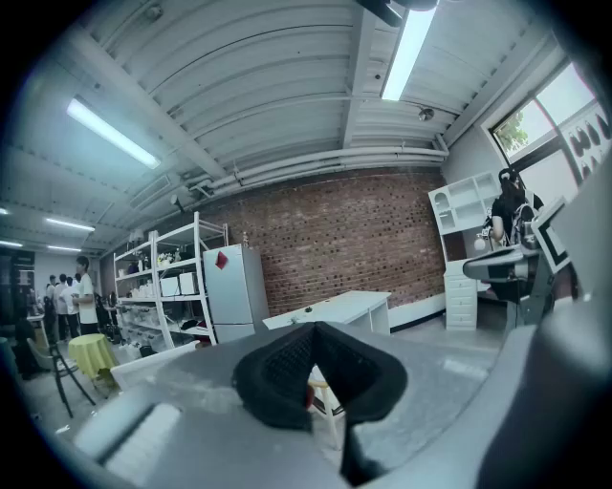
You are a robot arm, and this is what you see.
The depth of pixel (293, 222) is 1.99 m.
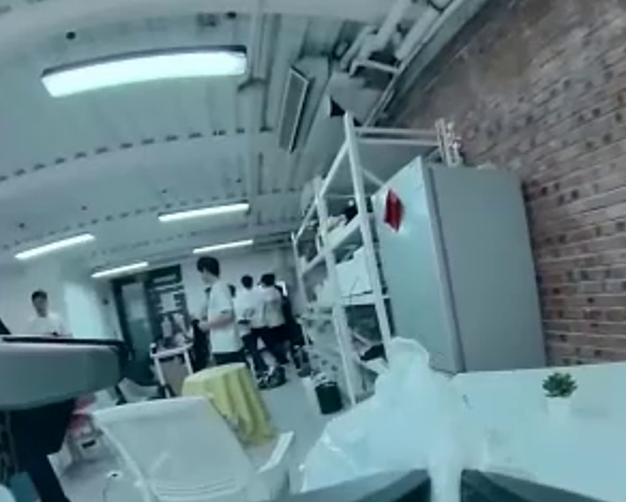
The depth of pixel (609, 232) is 0.86 m.
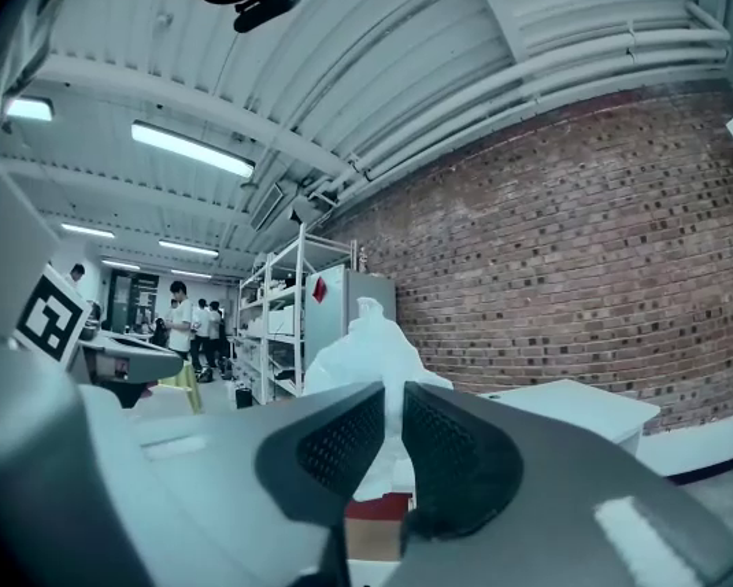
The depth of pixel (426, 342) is 1.47 m.
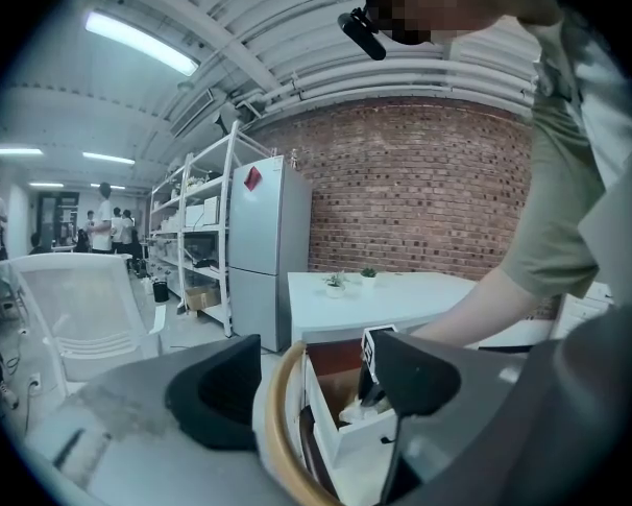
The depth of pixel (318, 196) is 1.50 m.
